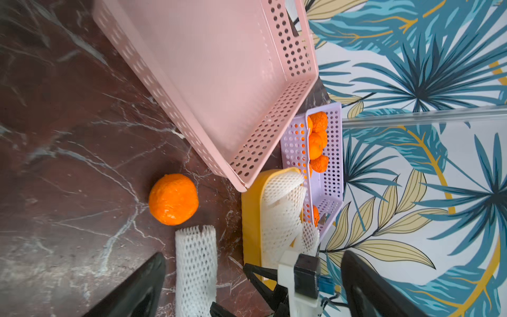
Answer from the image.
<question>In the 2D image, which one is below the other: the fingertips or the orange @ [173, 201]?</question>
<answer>The fingertips.</answer>
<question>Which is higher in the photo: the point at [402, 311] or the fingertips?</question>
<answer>The fingertips.</answer>
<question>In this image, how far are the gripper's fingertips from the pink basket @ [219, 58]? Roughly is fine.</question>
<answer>305 mm.</answer>
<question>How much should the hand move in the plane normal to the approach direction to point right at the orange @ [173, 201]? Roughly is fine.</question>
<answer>Left by 100 mm and down by 59 mm.</answer>
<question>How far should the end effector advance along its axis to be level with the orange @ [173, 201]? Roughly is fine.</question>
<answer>114 mm.</answer>
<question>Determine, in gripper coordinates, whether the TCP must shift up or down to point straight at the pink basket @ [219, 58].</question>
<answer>Up.</answer>
